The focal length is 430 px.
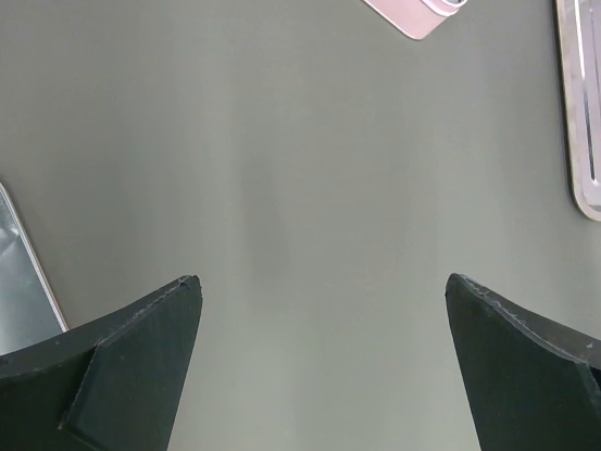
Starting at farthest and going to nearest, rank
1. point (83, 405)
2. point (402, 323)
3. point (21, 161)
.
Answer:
point (402, 323) > point (21, 161) > point (83, 405)

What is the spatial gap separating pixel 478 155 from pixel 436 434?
0.865ft

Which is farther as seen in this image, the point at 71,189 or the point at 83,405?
the point at 71,189

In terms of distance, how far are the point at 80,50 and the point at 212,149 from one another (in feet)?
0.372

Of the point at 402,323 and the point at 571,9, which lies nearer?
the point at 402,323

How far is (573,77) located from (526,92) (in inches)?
2.96

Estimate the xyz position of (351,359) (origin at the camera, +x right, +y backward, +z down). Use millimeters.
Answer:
(43, -351, 111)

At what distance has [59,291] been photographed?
29.1 cm

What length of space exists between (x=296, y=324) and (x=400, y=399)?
11.7 cm

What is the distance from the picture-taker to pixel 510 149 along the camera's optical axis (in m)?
0.423

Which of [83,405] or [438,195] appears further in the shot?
[438,195]

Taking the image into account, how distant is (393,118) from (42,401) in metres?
0.362

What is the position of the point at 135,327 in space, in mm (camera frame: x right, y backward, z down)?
(-39, -100, 24)

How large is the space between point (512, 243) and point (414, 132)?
0.151m

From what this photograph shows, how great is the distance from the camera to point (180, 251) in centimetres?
31.7

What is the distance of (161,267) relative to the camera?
12.29 inches

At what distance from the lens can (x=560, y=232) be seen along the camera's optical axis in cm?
43.4

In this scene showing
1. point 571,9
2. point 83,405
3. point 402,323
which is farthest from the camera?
point 571,9

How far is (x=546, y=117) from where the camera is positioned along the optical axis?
0.443m

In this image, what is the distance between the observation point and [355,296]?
0.357m

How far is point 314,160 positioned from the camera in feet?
1.170

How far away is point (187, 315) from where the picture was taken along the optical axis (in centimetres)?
13.7

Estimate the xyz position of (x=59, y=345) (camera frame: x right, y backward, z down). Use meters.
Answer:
(-0.049, -0.088, 0.024)
